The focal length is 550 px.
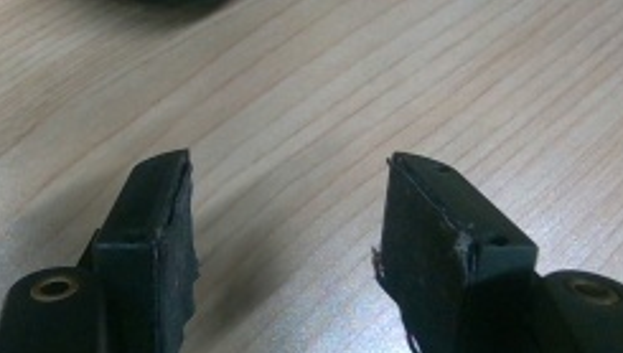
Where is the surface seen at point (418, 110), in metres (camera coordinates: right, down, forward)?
(0.030, -0.019, 0.162)

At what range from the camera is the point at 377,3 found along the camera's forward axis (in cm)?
16.9

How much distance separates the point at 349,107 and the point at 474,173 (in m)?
0.040

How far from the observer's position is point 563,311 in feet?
0.226

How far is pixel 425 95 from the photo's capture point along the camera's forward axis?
0.165m

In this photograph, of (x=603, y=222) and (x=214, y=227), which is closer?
(x=214, y=227)

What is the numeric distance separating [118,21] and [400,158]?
0.295ft

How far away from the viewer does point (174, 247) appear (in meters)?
0.081

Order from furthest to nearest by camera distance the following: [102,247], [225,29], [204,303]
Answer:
[225,29] → [204,303] → [102,247]

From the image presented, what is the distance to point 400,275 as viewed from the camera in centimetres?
9.8

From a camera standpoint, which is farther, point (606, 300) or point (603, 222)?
point (603, 222)

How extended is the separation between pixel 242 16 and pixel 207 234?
0.063 meters

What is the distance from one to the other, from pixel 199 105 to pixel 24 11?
0.053 m

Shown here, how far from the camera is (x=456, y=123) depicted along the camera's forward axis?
16.5cm

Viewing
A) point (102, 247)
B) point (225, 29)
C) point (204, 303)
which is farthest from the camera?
point (225, 29)

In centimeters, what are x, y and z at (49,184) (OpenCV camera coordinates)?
(-6.4, 0.2, 12.8)

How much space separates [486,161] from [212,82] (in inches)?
3.17

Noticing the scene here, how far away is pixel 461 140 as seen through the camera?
16.4 centimetres

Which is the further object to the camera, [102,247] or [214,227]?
[214,227]

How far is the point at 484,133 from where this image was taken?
16.6cm

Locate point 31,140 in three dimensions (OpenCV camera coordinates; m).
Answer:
(-0.069, -0.009, 0.129)

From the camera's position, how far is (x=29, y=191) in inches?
4.96

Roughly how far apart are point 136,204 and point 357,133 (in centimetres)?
8.6
